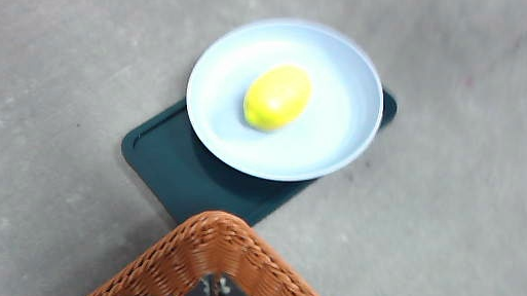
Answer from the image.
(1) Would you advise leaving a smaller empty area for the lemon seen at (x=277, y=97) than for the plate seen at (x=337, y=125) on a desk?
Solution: yes
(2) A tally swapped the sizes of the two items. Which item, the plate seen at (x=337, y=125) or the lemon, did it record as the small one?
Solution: the plate
